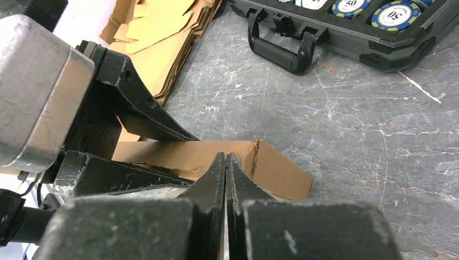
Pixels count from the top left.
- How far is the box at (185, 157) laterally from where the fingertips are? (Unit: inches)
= left 1.2
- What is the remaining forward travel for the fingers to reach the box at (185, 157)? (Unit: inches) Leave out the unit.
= 0.6
